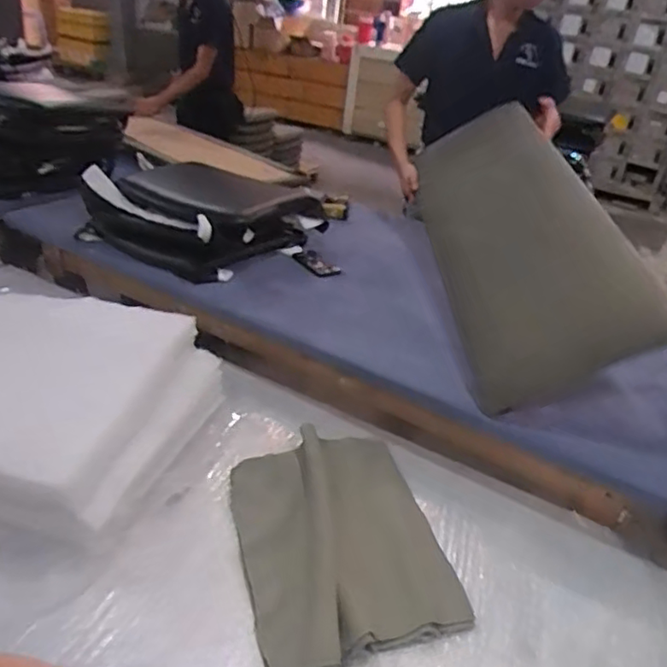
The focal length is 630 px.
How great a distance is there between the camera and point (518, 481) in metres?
1.296

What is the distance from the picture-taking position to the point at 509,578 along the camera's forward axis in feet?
3.555

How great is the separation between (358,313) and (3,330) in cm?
82.3

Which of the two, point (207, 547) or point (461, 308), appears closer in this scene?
point (207, 547)

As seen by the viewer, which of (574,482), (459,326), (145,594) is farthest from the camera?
(459,326)

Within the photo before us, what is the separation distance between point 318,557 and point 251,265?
2.863ft

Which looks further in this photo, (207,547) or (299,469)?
(299,469)

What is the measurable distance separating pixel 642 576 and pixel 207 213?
4.253ft

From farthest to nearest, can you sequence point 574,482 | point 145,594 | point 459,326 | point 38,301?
point 459,326, point 38,301, point 574,482, point 145,594

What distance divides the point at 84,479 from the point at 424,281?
0.985 m

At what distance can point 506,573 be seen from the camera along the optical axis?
1095 mm

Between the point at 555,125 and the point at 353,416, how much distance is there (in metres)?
1.168

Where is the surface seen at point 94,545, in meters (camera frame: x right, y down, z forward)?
(-0.383, 0.339, 0.990)

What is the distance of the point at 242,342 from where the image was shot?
1.608 m

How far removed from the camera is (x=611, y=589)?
1084 mm

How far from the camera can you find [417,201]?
7.166 ft

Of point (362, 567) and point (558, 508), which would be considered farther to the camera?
point (558, 508)

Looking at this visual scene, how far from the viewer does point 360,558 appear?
1.056m

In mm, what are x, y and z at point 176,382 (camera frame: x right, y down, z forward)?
(-342, 106, 1368)

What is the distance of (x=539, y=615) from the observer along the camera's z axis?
1018mm

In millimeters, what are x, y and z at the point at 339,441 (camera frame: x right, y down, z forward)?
(13, 233, 1353)

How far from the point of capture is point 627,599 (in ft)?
3.506

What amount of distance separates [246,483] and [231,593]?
9.56 inches
